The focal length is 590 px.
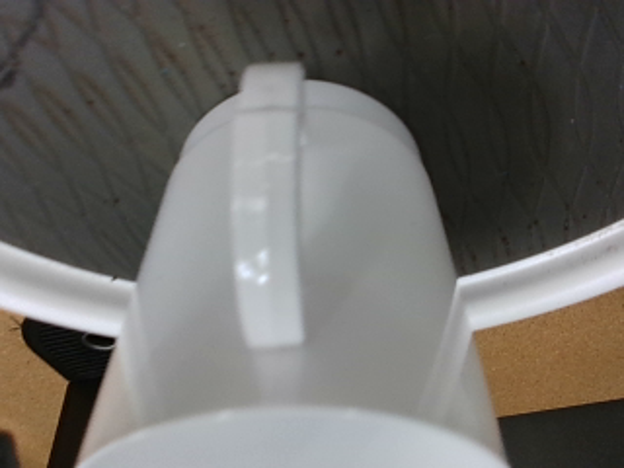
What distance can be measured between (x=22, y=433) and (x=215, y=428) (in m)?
0.700

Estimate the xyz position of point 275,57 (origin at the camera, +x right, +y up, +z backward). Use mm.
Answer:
(-10, 39, -132)

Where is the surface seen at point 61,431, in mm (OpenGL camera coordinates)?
(-214, -163, -492)

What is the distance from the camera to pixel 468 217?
0.167 m

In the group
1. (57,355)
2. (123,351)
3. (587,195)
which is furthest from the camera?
(57,355)

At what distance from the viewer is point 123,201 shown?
0.528ft

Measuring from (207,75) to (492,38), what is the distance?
6.3 cm

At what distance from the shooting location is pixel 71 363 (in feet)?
1.647

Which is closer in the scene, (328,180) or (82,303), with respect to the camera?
(328,180)

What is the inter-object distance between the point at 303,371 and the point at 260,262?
1.7cm

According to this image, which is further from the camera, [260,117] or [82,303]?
[82,303]

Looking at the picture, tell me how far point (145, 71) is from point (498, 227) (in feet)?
0.336

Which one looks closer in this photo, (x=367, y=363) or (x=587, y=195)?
(x=367, y=363)

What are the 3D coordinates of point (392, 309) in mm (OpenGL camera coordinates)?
(11, -12, -92)

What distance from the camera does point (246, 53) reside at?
13.1 centimetres

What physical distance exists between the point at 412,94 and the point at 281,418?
0.088 meters

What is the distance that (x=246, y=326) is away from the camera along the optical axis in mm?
79

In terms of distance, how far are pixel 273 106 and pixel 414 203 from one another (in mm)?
53

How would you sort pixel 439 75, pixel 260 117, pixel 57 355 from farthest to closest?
pixel 57 355
pixel 439 75
pixel 260 117

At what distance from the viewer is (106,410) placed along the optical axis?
90 mm

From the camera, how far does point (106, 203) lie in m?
0.161

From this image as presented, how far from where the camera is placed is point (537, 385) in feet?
2.055

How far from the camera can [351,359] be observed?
0.082 m
